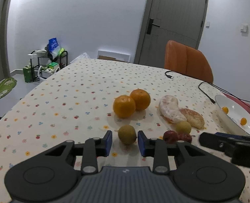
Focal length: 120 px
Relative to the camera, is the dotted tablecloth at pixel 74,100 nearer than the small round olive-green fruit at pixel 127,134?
No
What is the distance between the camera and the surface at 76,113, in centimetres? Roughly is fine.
Approximately 20 cm
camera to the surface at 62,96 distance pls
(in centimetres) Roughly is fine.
Approximately 23 cm
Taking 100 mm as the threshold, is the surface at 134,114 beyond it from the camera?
Yes
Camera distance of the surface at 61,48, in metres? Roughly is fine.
Approximately 1.53 m
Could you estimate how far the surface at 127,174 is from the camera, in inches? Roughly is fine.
Approximately 2 in
